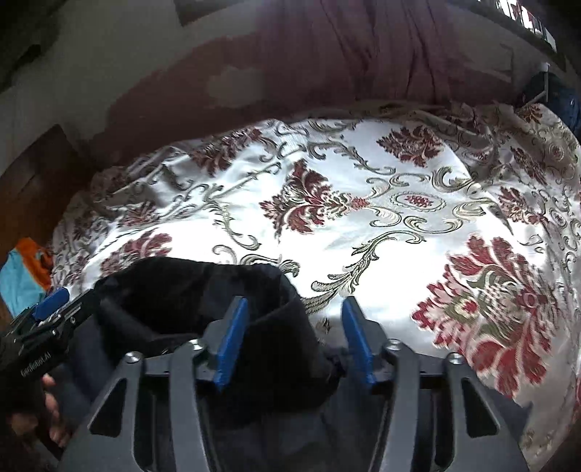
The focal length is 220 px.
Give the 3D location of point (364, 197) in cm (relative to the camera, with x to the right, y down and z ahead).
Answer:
(11.0, -7.2, 32.2)

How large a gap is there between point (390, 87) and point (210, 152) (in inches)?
22.44

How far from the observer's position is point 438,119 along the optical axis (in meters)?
0.41

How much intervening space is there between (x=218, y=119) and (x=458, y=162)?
2.546 ft

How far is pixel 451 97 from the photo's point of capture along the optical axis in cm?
46.5

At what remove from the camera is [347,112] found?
0.55m

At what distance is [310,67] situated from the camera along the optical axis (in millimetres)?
526

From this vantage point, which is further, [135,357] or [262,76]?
[262,76]

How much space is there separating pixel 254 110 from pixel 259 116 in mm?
28

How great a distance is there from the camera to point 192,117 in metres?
0.71

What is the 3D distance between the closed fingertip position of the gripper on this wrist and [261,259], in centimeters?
14.4

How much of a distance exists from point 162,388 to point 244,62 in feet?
2.71

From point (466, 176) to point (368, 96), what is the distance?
1.504 feet

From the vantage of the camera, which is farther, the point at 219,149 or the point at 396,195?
the point at 219,149

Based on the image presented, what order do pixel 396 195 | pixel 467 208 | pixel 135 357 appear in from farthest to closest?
pixel 396 195 → pixel 467 208 → pixel 135 357

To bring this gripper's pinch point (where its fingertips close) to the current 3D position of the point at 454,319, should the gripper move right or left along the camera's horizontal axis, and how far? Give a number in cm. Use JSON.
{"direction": "right", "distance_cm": 12.9}

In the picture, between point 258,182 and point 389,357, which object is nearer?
point 389,357

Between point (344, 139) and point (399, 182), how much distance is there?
15.8 cm

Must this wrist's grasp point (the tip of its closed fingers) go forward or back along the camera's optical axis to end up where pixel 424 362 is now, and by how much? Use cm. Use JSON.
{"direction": "back", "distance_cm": 6.4}

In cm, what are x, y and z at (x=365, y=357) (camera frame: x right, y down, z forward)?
(2.8, 4.2, 7.4)

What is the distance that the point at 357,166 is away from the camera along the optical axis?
0.37 meters

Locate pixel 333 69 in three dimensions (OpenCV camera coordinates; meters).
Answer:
(0.128, -0.531, 0.515)

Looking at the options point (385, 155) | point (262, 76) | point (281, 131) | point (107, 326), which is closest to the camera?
point (107, 326)

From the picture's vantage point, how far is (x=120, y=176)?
64.2 centimetres

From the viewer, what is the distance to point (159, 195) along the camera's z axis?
19.26 inches

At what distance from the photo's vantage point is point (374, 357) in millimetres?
71

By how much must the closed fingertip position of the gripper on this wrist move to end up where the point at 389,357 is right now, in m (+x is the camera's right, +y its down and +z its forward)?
(0.035, 0.005, -0.059)
